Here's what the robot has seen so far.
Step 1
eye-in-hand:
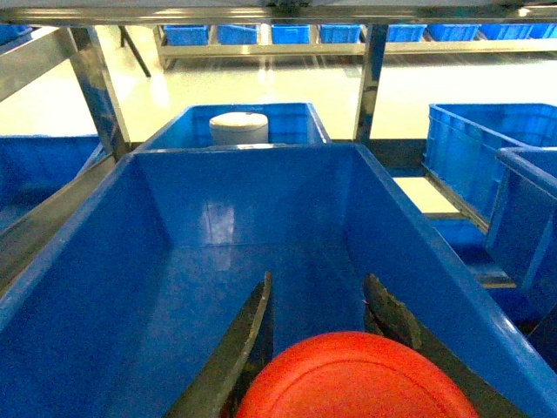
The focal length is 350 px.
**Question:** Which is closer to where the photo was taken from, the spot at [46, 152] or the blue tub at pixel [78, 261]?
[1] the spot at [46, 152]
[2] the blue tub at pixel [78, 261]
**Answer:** 2

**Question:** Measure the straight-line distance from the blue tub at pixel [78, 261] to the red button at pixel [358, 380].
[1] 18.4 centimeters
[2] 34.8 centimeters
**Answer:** 2

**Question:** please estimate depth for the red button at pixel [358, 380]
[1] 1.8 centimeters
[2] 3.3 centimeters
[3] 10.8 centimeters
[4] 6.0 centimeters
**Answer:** 4

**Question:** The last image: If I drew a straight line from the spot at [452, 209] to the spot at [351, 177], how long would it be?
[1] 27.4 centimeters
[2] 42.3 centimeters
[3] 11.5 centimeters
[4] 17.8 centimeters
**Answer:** 2

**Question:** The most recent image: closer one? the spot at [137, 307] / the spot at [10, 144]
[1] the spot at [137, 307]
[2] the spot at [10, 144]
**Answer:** 1

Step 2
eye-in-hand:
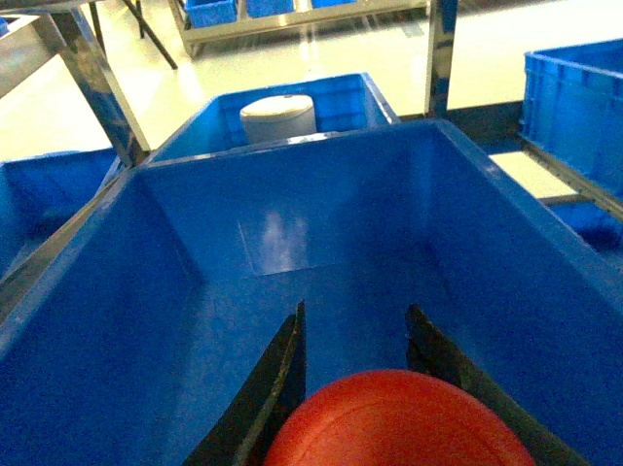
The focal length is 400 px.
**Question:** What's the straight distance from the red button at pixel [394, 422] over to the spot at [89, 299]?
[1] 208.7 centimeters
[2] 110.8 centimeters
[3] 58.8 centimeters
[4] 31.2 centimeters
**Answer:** 4

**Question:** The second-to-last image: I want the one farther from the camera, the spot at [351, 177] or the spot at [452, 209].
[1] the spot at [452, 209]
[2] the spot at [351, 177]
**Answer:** 1

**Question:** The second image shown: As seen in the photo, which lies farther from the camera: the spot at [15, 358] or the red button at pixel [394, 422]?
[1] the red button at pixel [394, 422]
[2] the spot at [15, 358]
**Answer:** 2

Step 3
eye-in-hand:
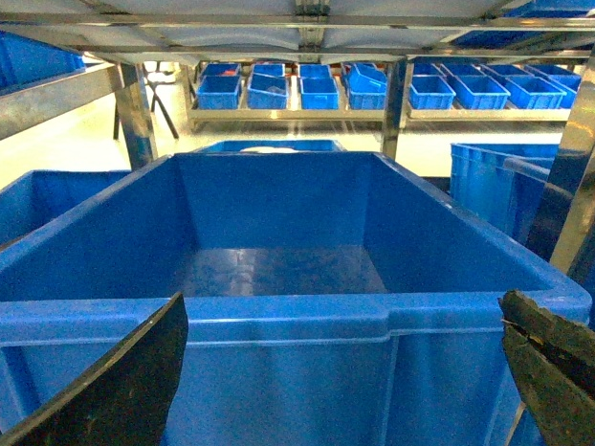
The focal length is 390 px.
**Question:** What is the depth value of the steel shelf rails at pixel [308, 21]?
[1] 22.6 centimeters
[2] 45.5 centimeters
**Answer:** 2

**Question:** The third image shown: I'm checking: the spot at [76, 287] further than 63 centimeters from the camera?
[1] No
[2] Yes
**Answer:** 1

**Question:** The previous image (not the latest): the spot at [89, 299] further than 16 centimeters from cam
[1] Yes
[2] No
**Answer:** 1

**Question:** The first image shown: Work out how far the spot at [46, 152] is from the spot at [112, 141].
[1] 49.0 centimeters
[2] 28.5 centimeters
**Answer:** 2

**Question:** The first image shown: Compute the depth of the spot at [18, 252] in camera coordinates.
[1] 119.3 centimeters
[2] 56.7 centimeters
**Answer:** 2

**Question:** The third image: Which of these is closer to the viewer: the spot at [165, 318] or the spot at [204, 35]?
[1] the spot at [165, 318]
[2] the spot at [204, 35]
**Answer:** 1

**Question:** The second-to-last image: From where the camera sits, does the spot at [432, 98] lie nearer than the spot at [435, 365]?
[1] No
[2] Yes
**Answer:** 1

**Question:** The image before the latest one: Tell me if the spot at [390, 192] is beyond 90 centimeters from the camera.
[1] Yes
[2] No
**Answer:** 2

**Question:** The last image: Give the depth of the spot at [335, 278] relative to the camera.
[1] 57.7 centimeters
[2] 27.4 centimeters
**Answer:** 1

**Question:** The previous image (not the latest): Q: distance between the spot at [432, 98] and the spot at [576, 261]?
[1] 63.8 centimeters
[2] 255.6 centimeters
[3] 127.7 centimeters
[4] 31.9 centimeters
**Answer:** 1

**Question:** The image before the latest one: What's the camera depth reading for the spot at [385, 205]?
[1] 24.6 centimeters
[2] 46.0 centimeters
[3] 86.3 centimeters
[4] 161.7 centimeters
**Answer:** 2

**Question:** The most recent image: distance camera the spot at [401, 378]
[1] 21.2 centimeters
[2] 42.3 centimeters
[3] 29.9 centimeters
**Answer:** 1

